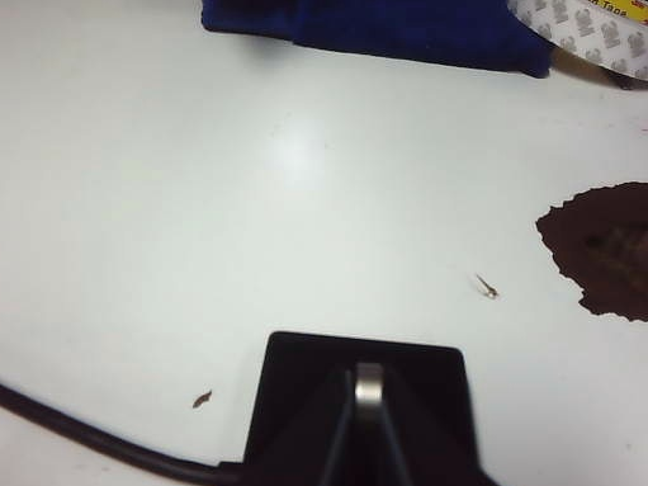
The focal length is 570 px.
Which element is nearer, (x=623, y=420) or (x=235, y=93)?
(x=623, y=420)

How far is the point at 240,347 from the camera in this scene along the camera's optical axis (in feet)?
0.469

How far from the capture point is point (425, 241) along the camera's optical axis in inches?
6.65

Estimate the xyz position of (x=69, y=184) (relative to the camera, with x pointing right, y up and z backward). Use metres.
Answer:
(-0.078, 0.018, -0.181)

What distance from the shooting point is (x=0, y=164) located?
0.185 m

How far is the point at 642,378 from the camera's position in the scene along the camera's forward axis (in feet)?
0.459

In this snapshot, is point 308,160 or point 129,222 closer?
point 129,222

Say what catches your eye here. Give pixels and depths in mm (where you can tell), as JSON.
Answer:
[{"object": "USB flash drive", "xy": [369, 381], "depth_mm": 95}, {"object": "black USB adpator box", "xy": [301, 374]}, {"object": "tape roll", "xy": [599, 19]}, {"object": "blue cloth", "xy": [383, 0]}]

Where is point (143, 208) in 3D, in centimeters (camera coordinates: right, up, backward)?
(-5.4, 1.0, -17.5)

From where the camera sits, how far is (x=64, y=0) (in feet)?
0.898

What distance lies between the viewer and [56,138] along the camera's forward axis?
19.7cm

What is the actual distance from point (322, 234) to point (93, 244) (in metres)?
0.064

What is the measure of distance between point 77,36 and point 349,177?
144 millimetres

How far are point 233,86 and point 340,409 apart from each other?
169 mm

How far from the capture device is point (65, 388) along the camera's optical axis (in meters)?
0.133

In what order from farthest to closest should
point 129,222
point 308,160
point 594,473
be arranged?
point 308,160 → point 129,222 → point 594,473

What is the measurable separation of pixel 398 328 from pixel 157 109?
12.5 cm

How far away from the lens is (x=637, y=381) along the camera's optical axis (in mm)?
139
